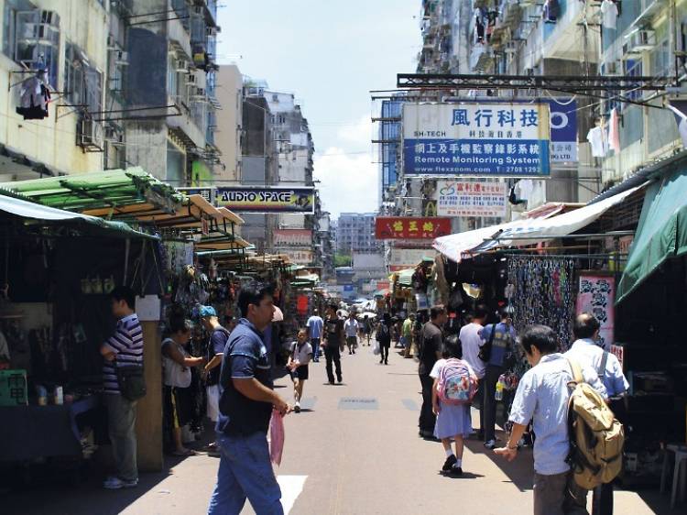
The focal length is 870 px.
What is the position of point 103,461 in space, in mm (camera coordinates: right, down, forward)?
(-2543, 2164, 9234)

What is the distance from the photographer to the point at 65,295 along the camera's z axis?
969 centimetres

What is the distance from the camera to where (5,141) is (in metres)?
16.5

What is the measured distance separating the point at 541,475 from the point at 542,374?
671 mm

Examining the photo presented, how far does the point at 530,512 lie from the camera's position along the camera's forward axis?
7.74m

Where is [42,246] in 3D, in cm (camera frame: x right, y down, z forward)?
(-330, -13, 953)

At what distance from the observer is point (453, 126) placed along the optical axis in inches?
664

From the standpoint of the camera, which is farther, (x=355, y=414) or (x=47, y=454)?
(x=355, y=414)

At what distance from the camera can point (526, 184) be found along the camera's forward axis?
26.0 metres

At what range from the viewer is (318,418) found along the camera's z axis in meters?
13.9

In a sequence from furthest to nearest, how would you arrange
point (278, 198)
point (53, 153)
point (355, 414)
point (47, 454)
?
point (278, 198), point (53, 153), point (355, 414), point (47, 454)

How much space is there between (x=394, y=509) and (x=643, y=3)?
46.2 feet

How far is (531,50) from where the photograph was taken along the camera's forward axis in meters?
26.9

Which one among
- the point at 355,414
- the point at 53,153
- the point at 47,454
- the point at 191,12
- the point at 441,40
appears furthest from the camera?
the point at 441,40

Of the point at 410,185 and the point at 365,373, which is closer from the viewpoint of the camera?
the point at 365,373

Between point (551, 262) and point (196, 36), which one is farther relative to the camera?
point (196, 36)

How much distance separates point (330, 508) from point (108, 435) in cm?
253

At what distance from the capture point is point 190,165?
35844 millimetres

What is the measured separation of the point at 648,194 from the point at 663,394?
6.76 ft

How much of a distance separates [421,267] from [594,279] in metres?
11.6

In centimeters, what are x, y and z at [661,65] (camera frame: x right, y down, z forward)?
(654, -394, 1786)

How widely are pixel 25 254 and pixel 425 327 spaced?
539 cm

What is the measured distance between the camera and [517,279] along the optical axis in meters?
10.6
